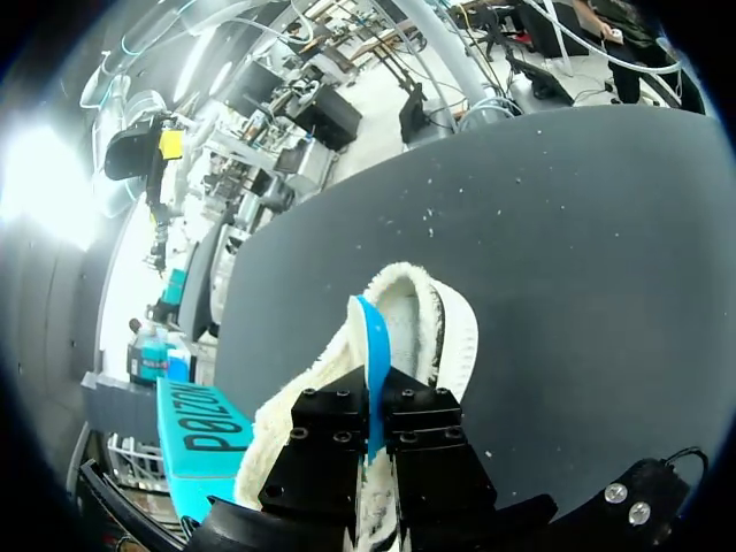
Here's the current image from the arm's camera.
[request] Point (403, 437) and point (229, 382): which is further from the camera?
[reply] point (229, 382)
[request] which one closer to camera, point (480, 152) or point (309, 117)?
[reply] point (480, 152)
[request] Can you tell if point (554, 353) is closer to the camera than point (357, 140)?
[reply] yes
